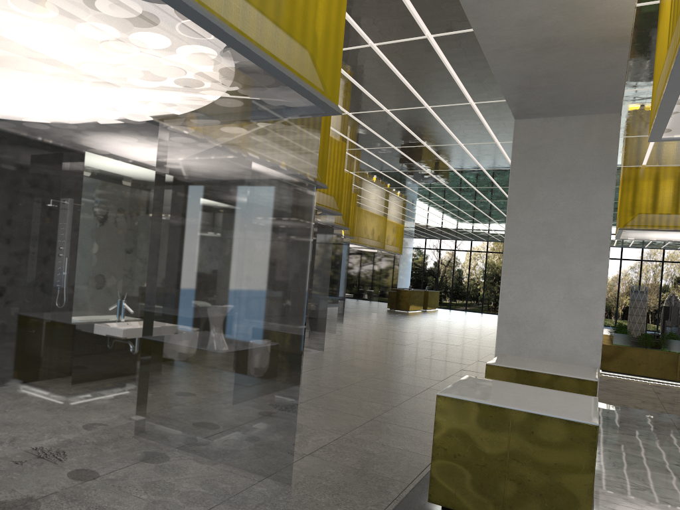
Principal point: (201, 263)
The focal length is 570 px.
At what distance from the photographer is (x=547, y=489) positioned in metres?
4.91

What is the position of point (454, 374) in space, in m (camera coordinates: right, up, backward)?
(6.14, -2.71, -13.82)

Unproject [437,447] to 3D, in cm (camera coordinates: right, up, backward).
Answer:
(224, -176, -543)

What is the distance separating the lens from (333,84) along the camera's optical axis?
5713 millimetres

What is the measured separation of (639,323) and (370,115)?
11969mm

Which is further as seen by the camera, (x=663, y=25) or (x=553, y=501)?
(x=663, y=25)

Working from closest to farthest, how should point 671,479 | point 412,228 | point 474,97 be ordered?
point 671,479 → point 474,97 → point 412,228

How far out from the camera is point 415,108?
12181 millimetres

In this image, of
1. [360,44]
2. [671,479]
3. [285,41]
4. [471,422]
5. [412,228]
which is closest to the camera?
[285,41]

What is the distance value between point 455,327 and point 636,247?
22.0 m

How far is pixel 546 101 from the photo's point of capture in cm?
943

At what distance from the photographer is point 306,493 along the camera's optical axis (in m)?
5.66

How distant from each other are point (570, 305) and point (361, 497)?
666 centimetres

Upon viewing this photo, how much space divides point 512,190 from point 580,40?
394cm

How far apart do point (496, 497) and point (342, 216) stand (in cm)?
1579

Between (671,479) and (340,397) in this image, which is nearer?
(671,479)

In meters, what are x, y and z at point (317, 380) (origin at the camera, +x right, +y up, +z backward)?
(2.36, -2.39, -11.64)

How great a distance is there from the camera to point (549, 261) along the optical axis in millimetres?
10159

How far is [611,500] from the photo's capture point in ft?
20.3

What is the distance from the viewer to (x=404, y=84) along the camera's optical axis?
10.7 m

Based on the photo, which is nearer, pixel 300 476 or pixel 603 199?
pixel 300 476

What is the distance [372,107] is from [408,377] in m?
6.10

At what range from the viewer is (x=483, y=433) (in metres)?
5.21
